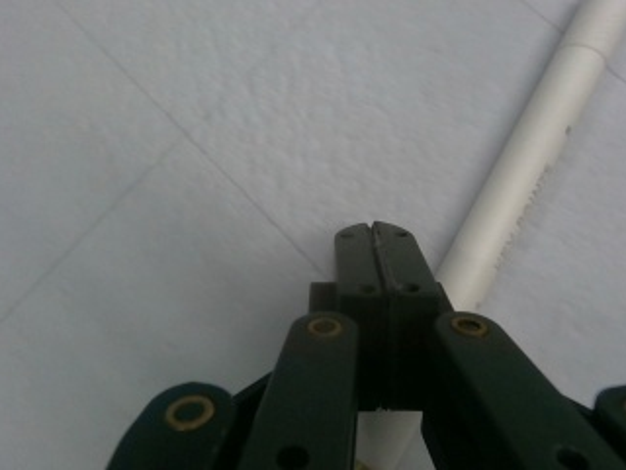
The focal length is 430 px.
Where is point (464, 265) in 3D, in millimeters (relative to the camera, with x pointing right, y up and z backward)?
(39, -8, -106)

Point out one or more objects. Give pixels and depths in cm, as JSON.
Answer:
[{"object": "white pen", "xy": [523, 155], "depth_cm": 11.0}]

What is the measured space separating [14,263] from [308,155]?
0.302 ft

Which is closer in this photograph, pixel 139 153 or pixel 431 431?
pixel 431 431

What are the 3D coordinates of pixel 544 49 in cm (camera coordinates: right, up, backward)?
(6.4, 5.1, -11.3)

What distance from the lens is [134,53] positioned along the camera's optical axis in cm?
12.9

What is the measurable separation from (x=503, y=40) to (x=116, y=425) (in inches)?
5.94

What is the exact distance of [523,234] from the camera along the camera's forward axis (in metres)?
0.109

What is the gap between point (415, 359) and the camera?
76 mm

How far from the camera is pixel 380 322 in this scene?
76 mm

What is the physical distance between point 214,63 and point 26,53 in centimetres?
6.1

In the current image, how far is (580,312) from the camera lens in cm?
10.5

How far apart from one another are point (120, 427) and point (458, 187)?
0.113 metres

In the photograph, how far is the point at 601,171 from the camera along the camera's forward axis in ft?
0.353

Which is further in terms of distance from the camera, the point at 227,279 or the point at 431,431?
the point at 227,279

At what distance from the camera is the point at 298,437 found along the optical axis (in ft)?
0.164

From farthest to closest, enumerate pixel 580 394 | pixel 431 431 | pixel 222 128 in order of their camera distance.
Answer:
pixel 222 128
pixel 580 394
pixel 431 431

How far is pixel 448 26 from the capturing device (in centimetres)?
11.7
